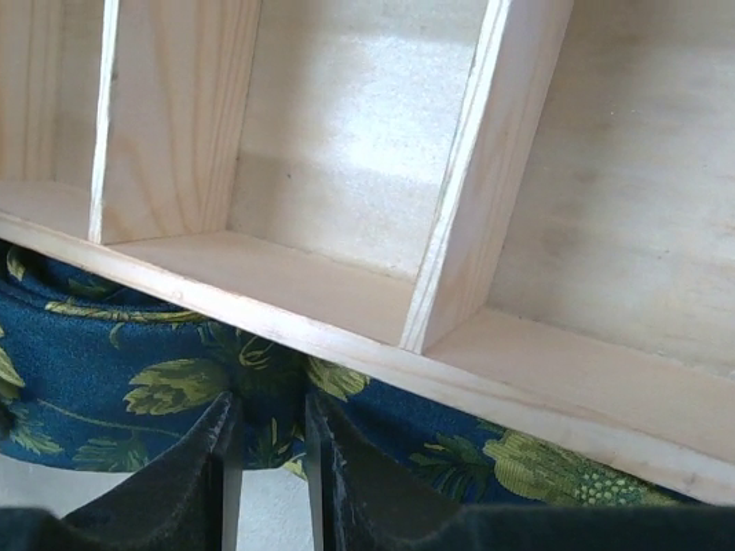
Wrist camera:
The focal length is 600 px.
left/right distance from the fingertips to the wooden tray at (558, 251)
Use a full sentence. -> The TCP must translate sideways to align with the wooden tray at (558, 251), by 2.5 in to the right.
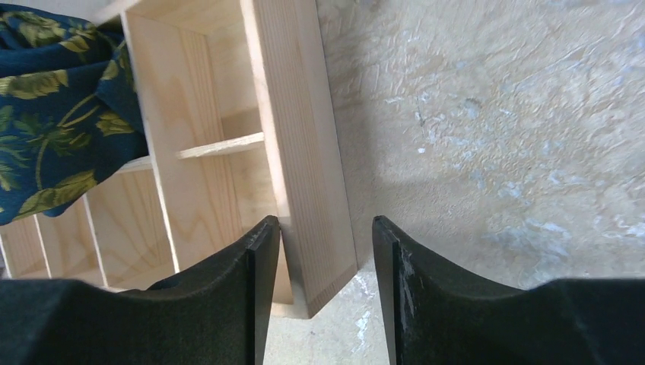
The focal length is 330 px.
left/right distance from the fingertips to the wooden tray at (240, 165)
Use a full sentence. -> The TCP must translate sideways to align with the wooden tray at (240, 165), by 2.1 in to the left.
